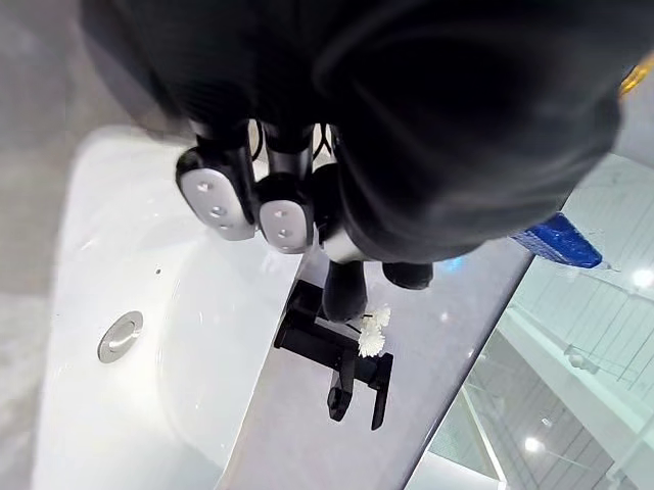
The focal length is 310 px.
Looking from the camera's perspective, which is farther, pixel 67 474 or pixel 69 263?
pixel 67 474

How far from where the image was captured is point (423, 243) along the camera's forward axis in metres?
0.077

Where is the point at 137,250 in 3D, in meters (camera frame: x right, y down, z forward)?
(-0.161, -0.004, 0.250)

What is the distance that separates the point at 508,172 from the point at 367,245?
0.041 meters

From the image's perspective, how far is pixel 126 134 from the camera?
0.141 m

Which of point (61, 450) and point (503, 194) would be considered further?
point (61, 450)

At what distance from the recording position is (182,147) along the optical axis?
0.578 feet

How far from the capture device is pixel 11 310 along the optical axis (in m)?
0.144

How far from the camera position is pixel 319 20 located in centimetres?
5.4

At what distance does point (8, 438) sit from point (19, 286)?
0.108 meters

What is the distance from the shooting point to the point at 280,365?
60.4cm

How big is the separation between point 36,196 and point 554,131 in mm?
171

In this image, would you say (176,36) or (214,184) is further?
(214,184)

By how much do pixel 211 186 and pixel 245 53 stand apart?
4.0 centimetres

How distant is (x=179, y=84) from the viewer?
0.232 feet

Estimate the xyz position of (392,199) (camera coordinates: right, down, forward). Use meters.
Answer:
(0.012, -0.012, 0.068)

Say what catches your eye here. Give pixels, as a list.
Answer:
- faucet [337,356]

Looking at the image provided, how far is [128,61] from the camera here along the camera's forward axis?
8.4cm
